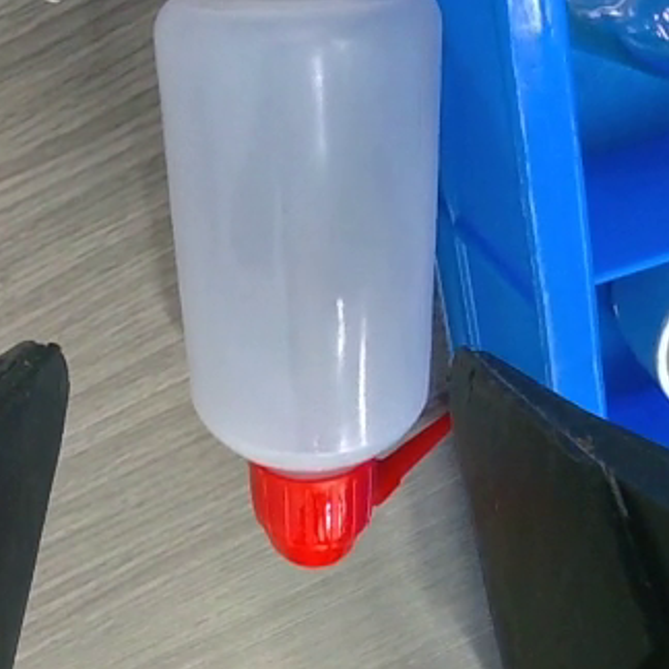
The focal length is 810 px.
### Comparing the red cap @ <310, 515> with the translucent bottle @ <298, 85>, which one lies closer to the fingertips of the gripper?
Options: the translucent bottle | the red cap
the translucent bottle

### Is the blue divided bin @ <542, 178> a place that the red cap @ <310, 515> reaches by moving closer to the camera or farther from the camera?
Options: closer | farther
closer

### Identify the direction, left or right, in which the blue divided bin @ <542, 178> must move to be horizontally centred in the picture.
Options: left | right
left

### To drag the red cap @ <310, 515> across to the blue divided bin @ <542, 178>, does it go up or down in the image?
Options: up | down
up

